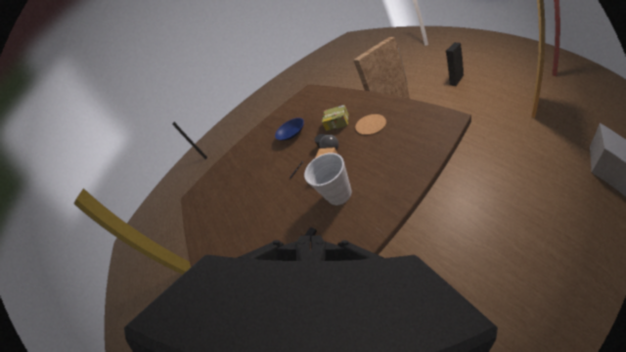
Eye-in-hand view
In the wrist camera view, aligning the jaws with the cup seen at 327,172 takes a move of 39 millimetres to the right and 40 millimetres up.
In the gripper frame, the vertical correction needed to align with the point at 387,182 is 19 millimetres up.
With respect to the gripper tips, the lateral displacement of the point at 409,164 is 236 millimetres to the right.
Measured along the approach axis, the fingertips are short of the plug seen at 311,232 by 307 millimetres.
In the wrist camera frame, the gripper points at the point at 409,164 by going up.
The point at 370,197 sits 344 millimetres from the gripper's fingertips.
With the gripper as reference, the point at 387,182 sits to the right.
